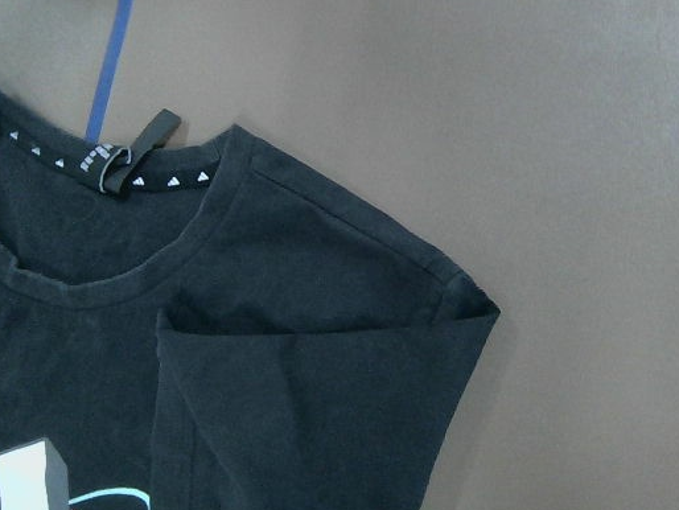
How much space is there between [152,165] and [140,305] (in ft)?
0.260

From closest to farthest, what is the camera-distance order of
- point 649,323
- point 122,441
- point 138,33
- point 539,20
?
point 649,323, point 539,20, point 122,441, point 138,33

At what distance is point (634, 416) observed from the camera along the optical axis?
0.273 metres

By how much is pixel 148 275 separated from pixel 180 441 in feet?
0.299

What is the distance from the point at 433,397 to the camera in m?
0.292

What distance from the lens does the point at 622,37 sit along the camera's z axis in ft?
0.953

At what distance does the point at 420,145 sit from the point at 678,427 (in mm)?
179

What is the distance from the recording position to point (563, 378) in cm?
28.4

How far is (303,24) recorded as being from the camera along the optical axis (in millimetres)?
340

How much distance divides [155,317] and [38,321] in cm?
7.5

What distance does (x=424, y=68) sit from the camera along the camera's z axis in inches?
12.51

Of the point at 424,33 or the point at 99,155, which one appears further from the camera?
the point at 99,155

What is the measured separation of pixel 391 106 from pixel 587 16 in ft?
0.350

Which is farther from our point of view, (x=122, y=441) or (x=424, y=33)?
(x=122, y=441)

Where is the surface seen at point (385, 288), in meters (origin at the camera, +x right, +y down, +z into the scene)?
(0.023, 0.017, 0.309)

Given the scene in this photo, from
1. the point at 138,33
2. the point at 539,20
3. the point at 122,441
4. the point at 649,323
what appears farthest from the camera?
the point at 138,33

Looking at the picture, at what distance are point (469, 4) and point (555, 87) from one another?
6.4 centimetres

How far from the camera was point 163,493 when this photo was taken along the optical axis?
1.083 feet

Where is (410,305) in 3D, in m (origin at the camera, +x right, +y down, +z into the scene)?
(0.035, 0.025, 0.304)

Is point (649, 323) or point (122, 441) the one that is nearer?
point (649, 323)

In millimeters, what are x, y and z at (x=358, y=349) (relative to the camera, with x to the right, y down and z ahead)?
(10, 48, 308)

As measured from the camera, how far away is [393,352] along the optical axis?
30.2 centimetres

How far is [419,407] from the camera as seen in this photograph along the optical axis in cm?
29.3
